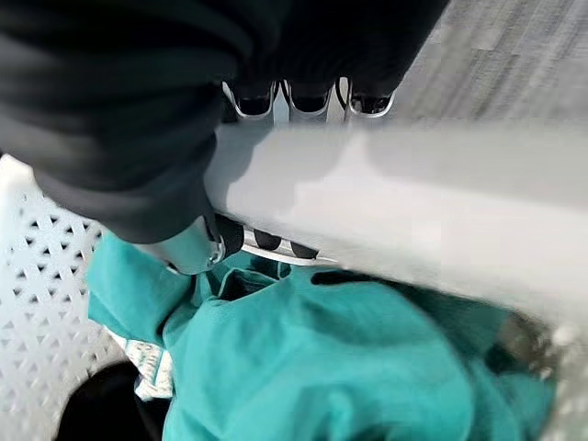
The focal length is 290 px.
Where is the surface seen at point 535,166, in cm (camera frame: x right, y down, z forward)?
(4.4, -1.2, 5.0)

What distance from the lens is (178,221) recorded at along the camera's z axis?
76 millimetres

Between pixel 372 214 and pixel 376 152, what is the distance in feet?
0.044

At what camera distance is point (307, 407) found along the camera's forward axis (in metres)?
0.104

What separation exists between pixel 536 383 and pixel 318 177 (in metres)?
0.132

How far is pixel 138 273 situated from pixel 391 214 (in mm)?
143

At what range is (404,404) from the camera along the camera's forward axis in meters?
0.098

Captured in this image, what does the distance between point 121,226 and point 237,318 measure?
0.068m

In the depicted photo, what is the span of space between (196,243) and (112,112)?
4.6 centimetres

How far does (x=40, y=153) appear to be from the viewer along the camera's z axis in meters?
0.050

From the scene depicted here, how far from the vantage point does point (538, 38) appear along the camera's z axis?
0.563 m

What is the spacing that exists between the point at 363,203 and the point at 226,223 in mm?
50

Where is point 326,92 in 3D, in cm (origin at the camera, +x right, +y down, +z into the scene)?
(1.5, -4.7, 9.6)

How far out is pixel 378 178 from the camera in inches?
2.44

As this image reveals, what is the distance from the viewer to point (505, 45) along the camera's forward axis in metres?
0.592

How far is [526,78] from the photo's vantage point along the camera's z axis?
0.572m

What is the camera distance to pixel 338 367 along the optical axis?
0.101m

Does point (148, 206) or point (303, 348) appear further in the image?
point (303, 348)

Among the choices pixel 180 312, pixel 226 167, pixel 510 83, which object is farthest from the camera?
pixel 510 83

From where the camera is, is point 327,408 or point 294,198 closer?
point 294,198

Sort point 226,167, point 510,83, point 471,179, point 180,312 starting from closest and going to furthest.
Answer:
point 471,179 < point 226,167 < point 180,312 < point 510,83

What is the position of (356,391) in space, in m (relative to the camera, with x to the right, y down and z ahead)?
(0.027, 0.056, 0.102)

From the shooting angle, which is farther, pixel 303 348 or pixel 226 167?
pixel 303 348
